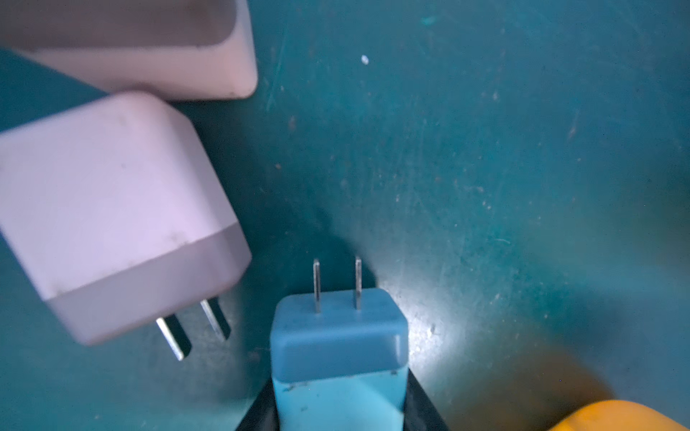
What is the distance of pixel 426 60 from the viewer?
78 mm

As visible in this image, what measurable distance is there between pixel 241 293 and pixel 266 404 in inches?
1.28

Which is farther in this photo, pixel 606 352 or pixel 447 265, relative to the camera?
pixel 606 352

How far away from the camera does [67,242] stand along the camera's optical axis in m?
0.05

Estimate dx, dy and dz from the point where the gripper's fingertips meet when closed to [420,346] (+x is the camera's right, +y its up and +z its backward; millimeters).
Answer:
(33, 5, -5)

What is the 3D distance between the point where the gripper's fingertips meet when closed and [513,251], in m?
0.08

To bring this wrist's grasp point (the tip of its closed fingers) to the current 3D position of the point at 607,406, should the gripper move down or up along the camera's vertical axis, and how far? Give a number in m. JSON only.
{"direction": "down", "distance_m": 0.032}

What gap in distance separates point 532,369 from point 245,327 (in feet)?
0.43

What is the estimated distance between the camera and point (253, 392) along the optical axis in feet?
0.30

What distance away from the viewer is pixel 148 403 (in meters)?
0.09

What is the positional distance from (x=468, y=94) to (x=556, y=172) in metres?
0.05

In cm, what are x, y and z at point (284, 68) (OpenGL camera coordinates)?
(-1.7, 4.5, -7.2)

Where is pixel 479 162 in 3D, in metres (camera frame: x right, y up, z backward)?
(0.051, 0.023, -0.088)

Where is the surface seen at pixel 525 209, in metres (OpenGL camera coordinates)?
(0.073, 0.007, -0.095)

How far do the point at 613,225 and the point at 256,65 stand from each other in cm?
15.2

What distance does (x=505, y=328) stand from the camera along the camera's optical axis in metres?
0.11

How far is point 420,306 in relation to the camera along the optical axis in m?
0.10

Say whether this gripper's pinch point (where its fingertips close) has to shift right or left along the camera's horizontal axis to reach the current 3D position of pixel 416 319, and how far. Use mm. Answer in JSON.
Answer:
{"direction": "right", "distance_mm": 30}

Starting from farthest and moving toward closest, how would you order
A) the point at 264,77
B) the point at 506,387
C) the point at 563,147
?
the point at 506,387, the point at 563,147, the point at 264,77

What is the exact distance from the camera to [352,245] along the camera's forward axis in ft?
0.28

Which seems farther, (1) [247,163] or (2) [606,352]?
(2) [606,352]

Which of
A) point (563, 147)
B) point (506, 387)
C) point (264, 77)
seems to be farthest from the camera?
point (506, 387)

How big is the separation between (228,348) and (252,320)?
0.043 feet

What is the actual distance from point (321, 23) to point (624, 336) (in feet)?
0.62

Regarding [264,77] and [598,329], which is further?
[598,329]

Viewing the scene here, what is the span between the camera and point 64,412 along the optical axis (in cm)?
8.2

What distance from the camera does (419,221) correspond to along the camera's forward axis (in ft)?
0.29
